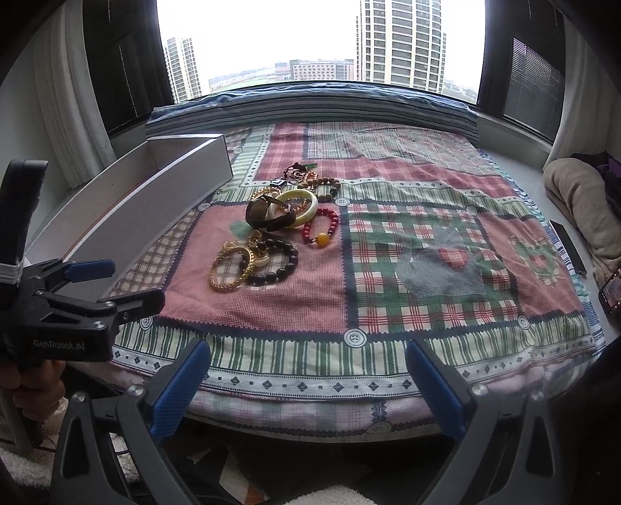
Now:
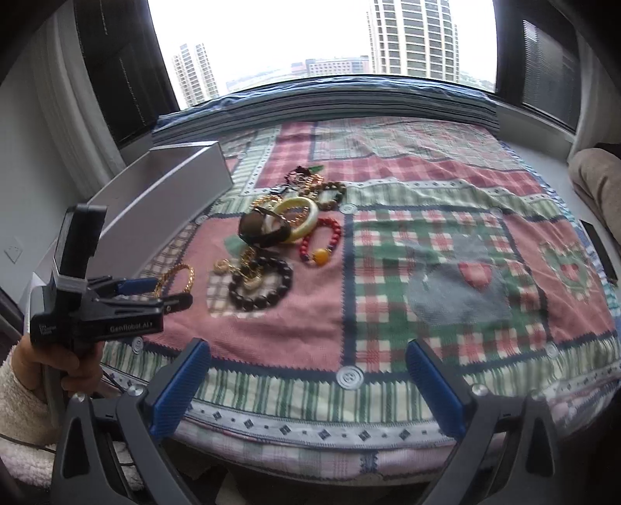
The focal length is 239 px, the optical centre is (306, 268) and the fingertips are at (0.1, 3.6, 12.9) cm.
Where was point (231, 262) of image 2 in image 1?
[239, 244]
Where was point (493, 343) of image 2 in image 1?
[472, 313]
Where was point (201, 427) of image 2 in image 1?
[218, 394]
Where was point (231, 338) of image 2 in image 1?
[244, 308]
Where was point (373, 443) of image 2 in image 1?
[382, 392]
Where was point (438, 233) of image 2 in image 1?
[421, 225]
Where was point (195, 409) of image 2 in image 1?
[211, 377]
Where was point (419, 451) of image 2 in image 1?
[421, 398]
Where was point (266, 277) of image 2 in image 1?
[273, 257]
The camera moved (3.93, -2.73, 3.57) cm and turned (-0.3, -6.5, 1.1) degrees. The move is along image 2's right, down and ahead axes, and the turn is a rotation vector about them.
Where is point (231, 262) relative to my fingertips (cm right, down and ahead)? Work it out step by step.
Match in image 1: (239, 244)
Lens distortion: small
With the camera's turn undone = (239, 244) rotated by (0.3, 6.5, -1.1) degrees = (267, 244)
Parallax in x = 267 - 231 = 36 px
Pixels from centre = 267 - 306 = -39 px
Depth = (focal length × move right - pixels from centre × move ahead) / parallax = (239 × 3.93 - (-39) × 3.57) / 36 = (939.27 - (-139.23)) / 36 = 1078.5 / 36 = 30.0 cm
Right of the camera ≈ -9.7 cm
Down from the camera ≈ -0.8 cm
From the fingertips = (right, down, depth) - fingertips = (-9.7, -0.8, 30.0) - (0.1, 3.6, 12.9) = (-9.8, -4.4, 17.1) cm
Would closing now pinch that exact spot? no
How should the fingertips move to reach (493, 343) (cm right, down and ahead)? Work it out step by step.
Match in image 1: (472, 313)
Lens distortion: too large to triangulate
Depth ≈ 17.7 cm
Right of the camera ≈ 18.9 cm
Down from the camera ≈ 7.6 cm
From the fingertips = (right, down, depth) - fingertips = (18.9, 7.6, 17.7) - (0.1, 3.6, 12.9) = (18.8, 4.0, 4.8) cm
Would closing now pinch that exact spot? no
